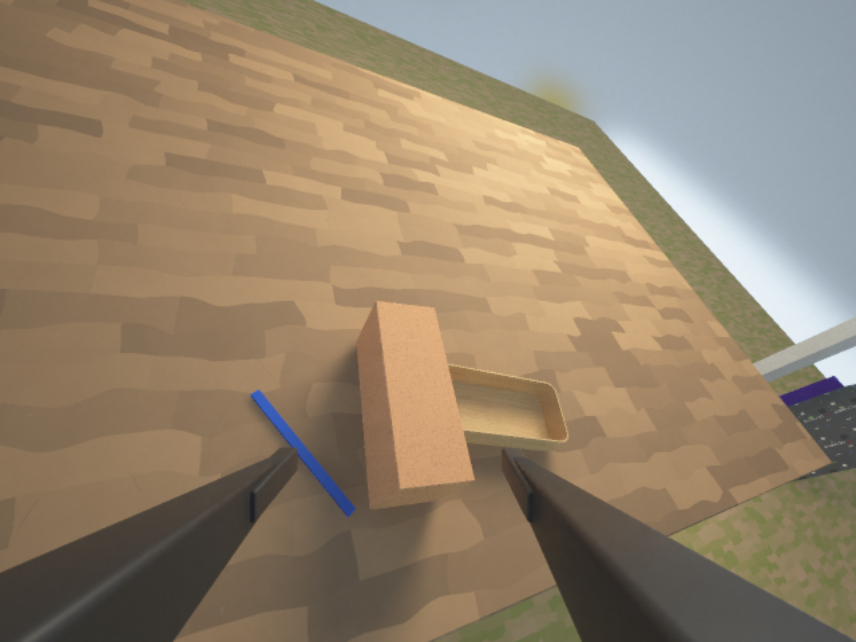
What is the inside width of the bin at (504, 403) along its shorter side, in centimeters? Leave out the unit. 8
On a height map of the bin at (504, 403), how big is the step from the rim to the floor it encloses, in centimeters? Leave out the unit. 3
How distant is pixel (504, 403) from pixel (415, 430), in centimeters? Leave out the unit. 20
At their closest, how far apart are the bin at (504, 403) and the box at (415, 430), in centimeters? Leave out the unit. 1
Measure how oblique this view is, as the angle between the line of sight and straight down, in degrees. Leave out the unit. 44
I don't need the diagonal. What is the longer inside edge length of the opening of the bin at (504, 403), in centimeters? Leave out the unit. 17
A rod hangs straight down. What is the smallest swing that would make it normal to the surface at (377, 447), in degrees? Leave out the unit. 90
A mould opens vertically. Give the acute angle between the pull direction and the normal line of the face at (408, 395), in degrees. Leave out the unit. 0
